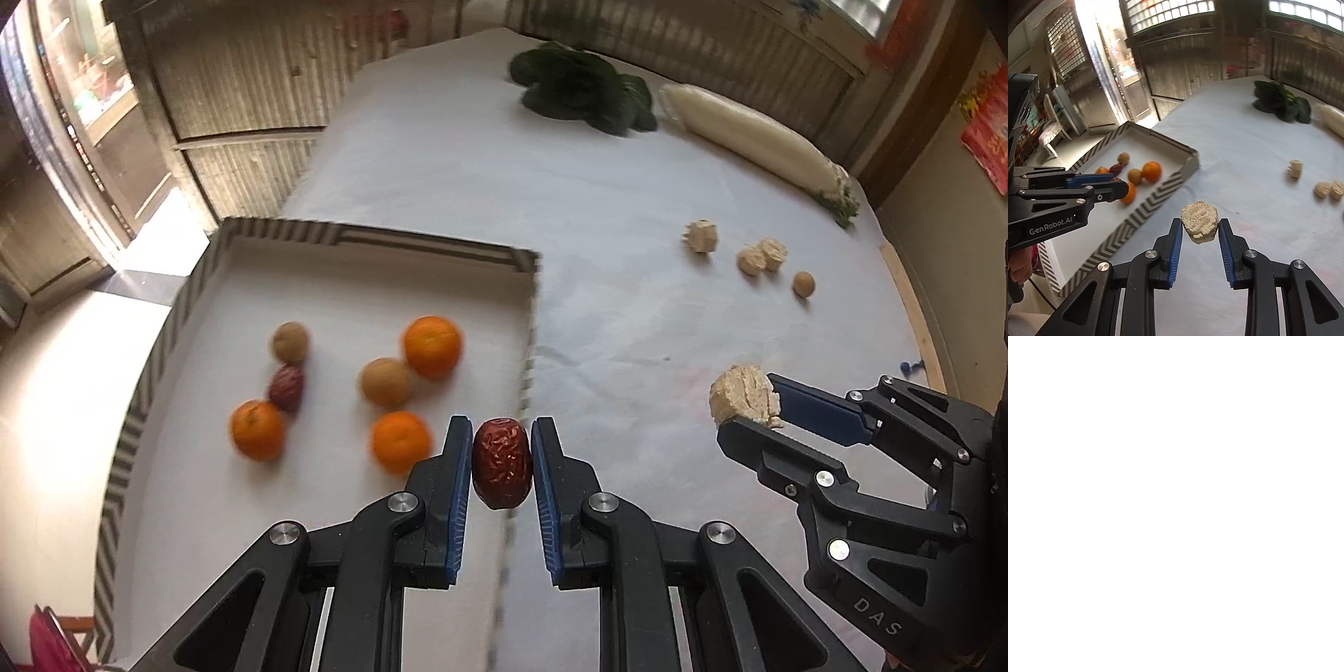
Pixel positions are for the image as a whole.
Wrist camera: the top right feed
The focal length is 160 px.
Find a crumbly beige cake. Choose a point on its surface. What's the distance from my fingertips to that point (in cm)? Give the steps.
Where the fingertips would meet: pixel (1198, 227), depth ≈ 12.9 cm
Crumbly beige cake: pixel (1200, 222), depth ≈ 11.5 cm
Forward = object depth - fingertip depth = 11.5 - 12.9 = -1.4 cm
Right of the fingertips ≈ 0.1 cm
Down from the fingertips ≈ -0.8 cm
Total distance = √(forward² + right² + down²) = √((-1.4)² + 0.1² + (-0.8)²) = 1.6 cm
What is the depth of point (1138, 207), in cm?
19.3
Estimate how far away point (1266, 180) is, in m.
0.24
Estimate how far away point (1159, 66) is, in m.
0.76
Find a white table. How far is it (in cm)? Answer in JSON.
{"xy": [1248, 154], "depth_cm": 27.1}
